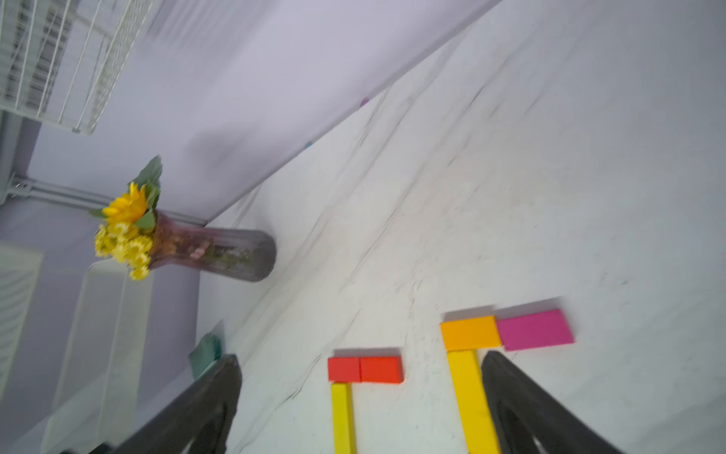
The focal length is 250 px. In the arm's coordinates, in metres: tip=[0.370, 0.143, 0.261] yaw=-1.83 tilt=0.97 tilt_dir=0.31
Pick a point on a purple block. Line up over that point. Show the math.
Purple block: at (538, 330)
Going straight down, the gripper lands at: (496, 329)
Error right in the picture ≈ 0.037 m
Error up in the picture ≈ 0.001 m
Picture right, in the arm's axes = (cos(yaw), sin(yaw)) = (cos(-1.83), sin(-1.83)) = (-0.256, -0.967)
Picture up, in the arm's axes = (-sin(yaw), cos(yaw)) = (0.967, -0.256)
Move = error right * picture right + error up * picture up = 0.037 * (-0.256, -0.967) + 0.001 * (0.967, -0.256) = (-0.009, -0.036) m
Target = tip + move = (0.370, 0.143) + (-0.009, -0.036) = (0.361, 0.107) m
Length of the move = sqrt((-0.009)^2 + (-0.036)^2) = 0.037 m
Lined up before moving (within 0.02 m)? 0.037 >= 0.02, so no
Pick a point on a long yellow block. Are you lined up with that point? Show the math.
Long yellow block: at (480, 434)
Going straight down, the gripper lands at: (496, 329)
Error right in the picture ≈ -0.028 m
Error up in the picture ≈ -0.094 m
Picture right, in the arm's axes = (cos(yaw), sin(yaw)) = (cos(-1.83), sin(-1.83)) = (-0.256, -0.967)
Picture up, in the arm's axes = (-sin(yaw), cos(yaw)) = (0.967, -0.256)
Move = error right * picture right + error up * picture up = -0.028 * (-0.256, -0.967) + (-0.094) * (0.967, -0.256) = (-0.084, 0.051) m
Target = tip + move = (0.370, 0.143) + (-0.084, 0.051) = (0.286, 0.194) m
Length of the move = sqrt((-0.084)^2 + 0.051^2) = 0.098 m
Lined up (within 0.02 m)? 0.098 >= 0.02, so no
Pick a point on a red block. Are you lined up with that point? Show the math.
Red block: at (381, 369)
Going straight down, the gripper lands at: (496, 329)
Error right in the picture ≈ -0.143 m
Error up in the picture ≈ -0.052 m
Picture right, in the arm's axes = (cos(yaw), sin(yaw)) = (cos(-1.83), sin(-1.83)) = (-0.256, -0.967)
Picture up, in the arm's axes = (-sin(yaw), cos(yaw)) = (0.967, -0.256)
Move = error right * picture right + error up * picture up = -0.143 * (-0.256, -0.967) + (-0.052) * (0.967, -0.256) = (-0.014, 0.152) m
Target = tip + move = (0.370, 0.143) + (-0.014, 0.152) = (0.356, 0.295) m
Length of the move = sqrt((-0.014)^2 + 0.152^2) = 0.153 m
Lined up (within 0.02 m)? 0.153 >= 0.02, so no
